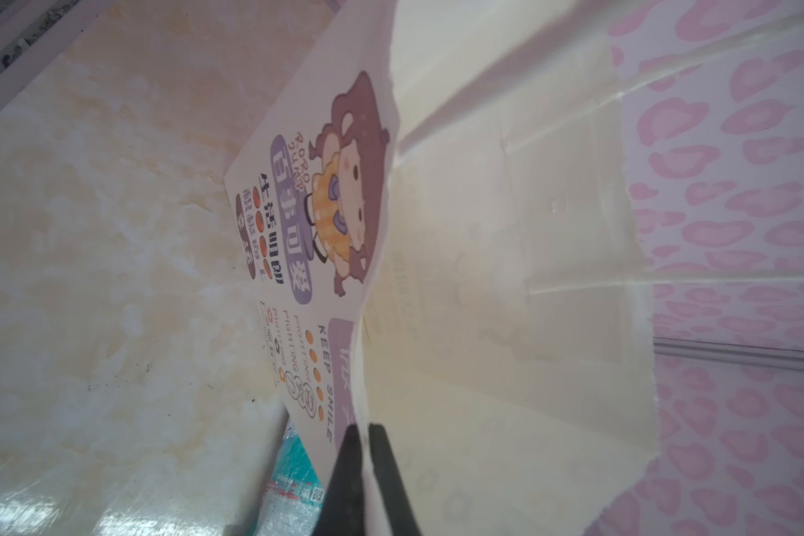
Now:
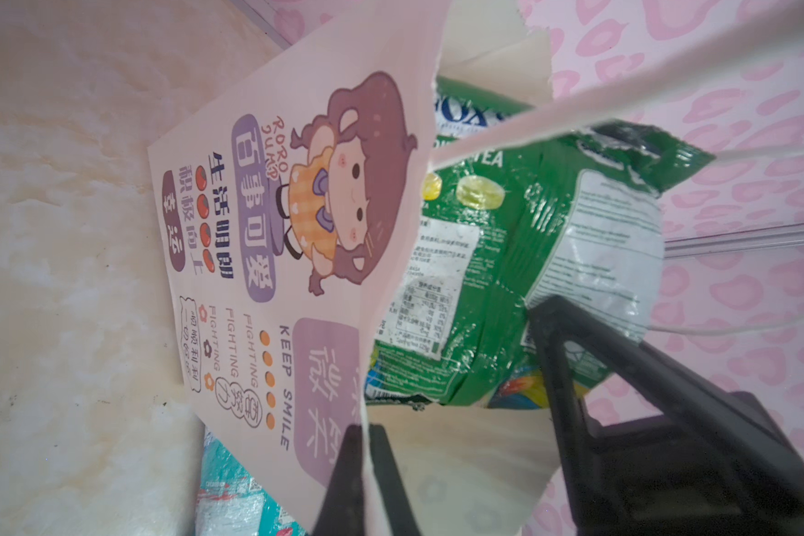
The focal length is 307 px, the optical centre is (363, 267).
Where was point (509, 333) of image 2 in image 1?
moved
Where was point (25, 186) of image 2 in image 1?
[192, 192]
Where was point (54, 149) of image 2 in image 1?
[216, 165]
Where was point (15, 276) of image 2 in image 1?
[171, 265]
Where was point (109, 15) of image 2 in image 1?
[274, 60]
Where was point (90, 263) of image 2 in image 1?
[222, 263]
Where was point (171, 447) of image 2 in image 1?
[251, 442]
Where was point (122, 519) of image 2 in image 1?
[202, 497]
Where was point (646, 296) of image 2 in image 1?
moved
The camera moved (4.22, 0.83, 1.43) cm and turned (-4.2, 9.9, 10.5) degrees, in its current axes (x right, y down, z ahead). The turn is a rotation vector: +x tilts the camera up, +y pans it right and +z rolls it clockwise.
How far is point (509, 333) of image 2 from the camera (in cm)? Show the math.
Match in image 1: it moved, so can't triangulate
Depth ≈ 12.5 cm
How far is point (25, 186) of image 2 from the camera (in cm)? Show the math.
Match in image 1: (192, 192)
Lens distortion: small
With the camera's turn undone = (192, 192) rotated by (4.2, -9.9, -10.5) degrees = (95, 199)
Parallax in x = 95 - 25 = 70 px
Pixels from centre = 95 - 363 = -268 px
Depth = (focal length × move right - pixels from centre × move ahead) / parallax = (307 × 4.22 - (-268) × 1.43) / 70 = (1295.54 - (-383.24)) / 70 = 1678.78 / 70 = 24.0 cm
